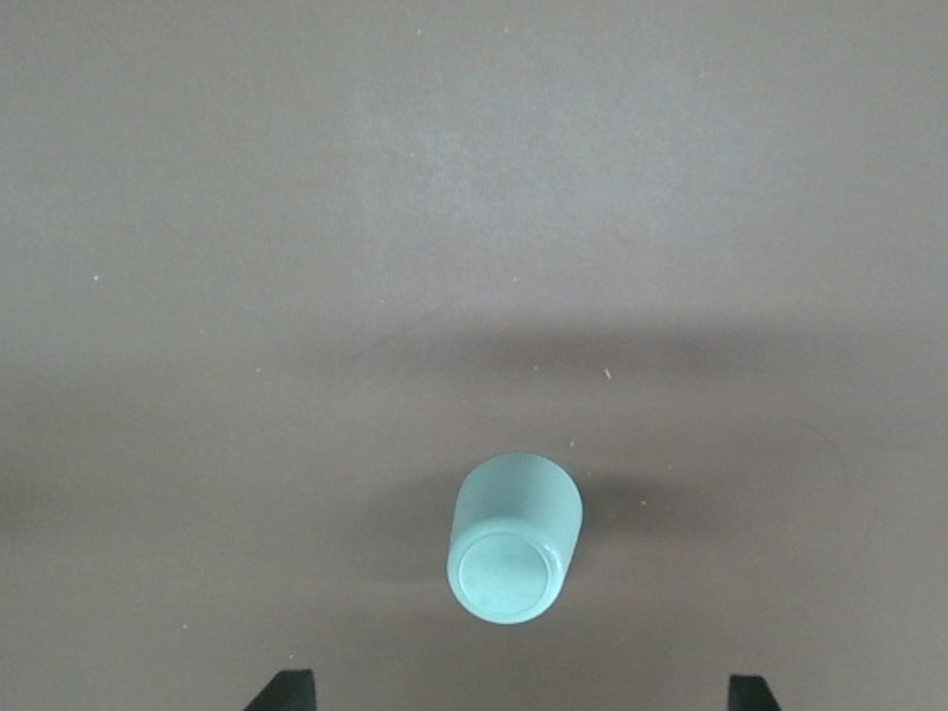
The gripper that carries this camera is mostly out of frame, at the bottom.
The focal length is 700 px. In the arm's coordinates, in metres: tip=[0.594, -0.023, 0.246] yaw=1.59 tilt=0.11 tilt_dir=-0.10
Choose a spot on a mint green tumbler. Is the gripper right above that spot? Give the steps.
Mint green tumbler: pixel (518, 505)
Where the gripper would land: (558, 443)
Offset right in the image ≈ -0.019 m
Offset up in the image ≈ -0.018 m
Image right, in the arm's axes = (cos(yaw), sin(yaw)) = (cos(1.59), sin(1.59)) = (-0.019, 1.000)
Image up, in the arm's axes = (-sin(yaw), cos(yaw)) = (-1.000, -0.019)
Move = offset right × image right + offset up × image up = -0.019 × (-0.019, 1.000) + (-0.018) × (-1.000, -0.019) = (0.018, -0.019) m
Goal = tip + move = (0.594, -0.023) + (0.018, -0.019) = (0.612, -0.042) m
Distance to move = √(0.018² + (-0.019)²) = 0.026 m
Lined up (within 0.02 m)? 0.026 ≥ 0.02, so no
